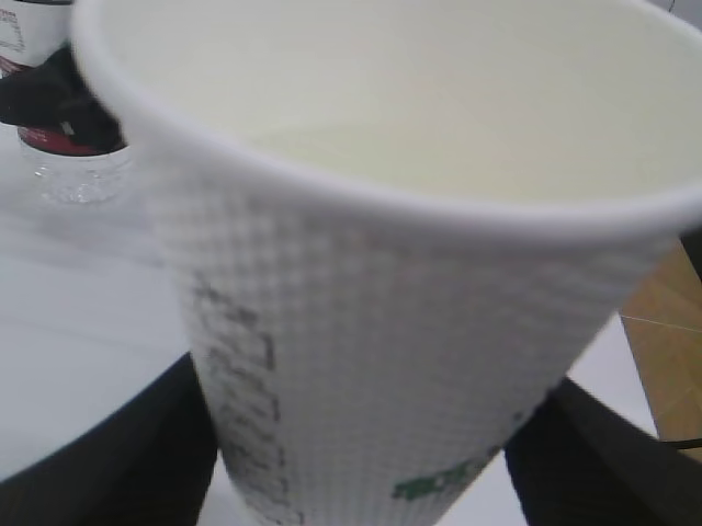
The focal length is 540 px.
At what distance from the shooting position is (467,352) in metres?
0.068

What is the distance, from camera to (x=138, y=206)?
35.9cm

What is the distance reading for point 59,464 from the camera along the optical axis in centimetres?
7.5

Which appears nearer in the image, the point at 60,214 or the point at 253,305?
the point at 253,305

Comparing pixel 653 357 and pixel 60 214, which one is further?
pixel 653 357

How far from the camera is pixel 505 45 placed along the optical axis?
0.113m

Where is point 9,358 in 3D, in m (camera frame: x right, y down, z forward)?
(-0.160, 0.053, 0.255)

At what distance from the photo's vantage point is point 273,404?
8.2 cm

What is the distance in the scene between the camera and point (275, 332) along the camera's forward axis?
71 millimetres

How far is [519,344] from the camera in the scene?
0.068 metres

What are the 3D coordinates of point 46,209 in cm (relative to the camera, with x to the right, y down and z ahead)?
(-19.2, -2.2, 34.4)

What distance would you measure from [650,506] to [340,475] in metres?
0.047

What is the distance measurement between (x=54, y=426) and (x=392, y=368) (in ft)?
0.704

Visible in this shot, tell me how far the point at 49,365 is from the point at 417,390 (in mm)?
237

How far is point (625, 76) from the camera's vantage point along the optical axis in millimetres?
98

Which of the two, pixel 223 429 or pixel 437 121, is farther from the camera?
pixel 437 121

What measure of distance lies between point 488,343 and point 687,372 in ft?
4.591
